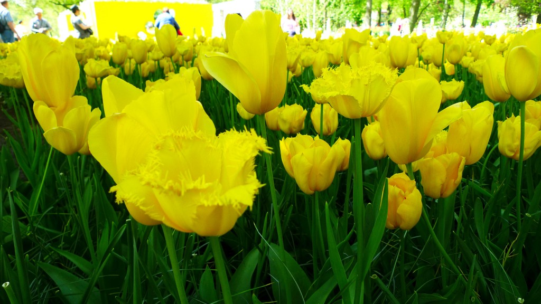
The breadth of the tulip bud located at (310,161) is about 60mm.
From the viewpoint of this photo, the tulip bud located at (310,161) is 560mm away.
From where the picture was taken, the tulip petal located at (263,57) is about 501mm away.
